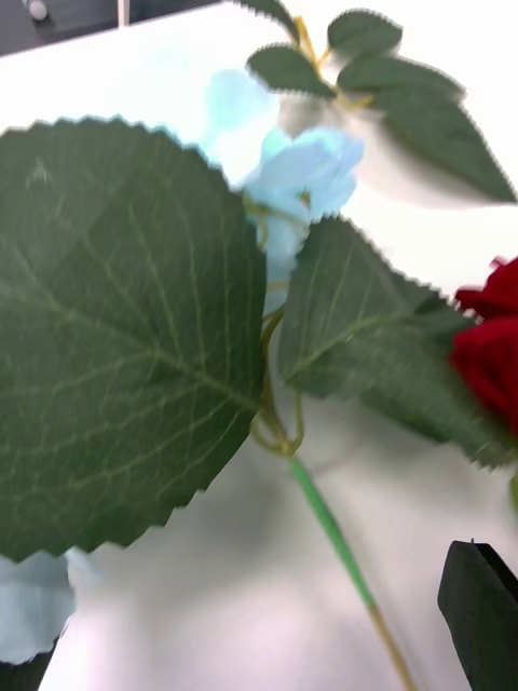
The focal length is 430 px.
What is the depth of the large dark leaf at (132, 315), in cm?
8.9
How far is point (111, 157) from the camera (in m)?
0.088
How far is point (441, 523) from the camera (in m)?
0.135
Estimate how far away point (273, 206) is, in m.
0.123
